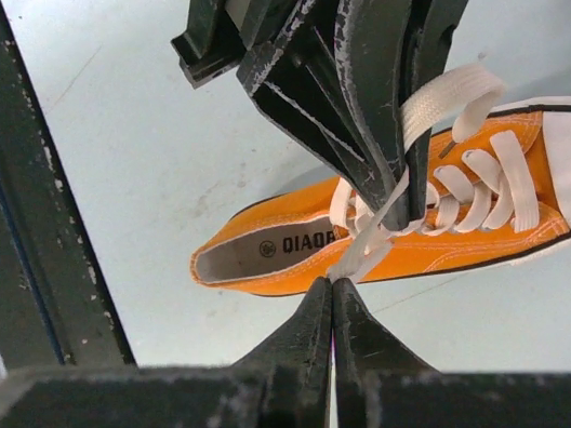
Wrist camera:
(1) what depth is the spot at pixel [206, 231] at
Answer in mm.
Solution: 351 mm
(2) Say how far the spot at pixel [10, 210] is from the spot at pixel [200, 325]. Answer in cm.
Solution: 19.7 cm
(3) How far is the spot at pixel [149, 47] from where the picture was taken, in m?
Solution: 0.361 m
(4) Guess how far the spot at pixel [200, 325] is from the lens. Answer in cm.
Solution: 35.7 cm
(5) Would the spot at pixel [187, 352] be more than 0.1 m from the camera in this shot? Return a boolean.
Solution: True
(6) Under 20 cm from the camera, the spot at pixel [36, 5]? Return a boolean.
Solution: False
